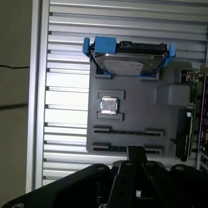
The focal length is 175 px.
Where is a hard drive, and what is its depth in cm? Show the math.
Position in the image: (127, 62)
Edges: (85, 53), (169, 61)
Apparent size = √((169 − 85)² + (61 − 53)²) = 84 px
Physical size ≈ 11.5 cm
Depth = focal length × physical size / apparent size = 175 × 11.5 / 84 = 24.0 cm
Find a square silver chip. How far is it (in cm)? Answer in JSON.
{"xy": [109, 105], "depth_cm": 35.7}
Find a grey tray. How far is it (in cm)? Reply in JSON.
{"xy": [162, 129], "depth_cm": 37.1}
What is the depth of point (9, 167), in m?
1.185
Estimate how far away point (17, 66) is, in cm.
114.9
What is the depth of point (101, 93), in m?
0.358
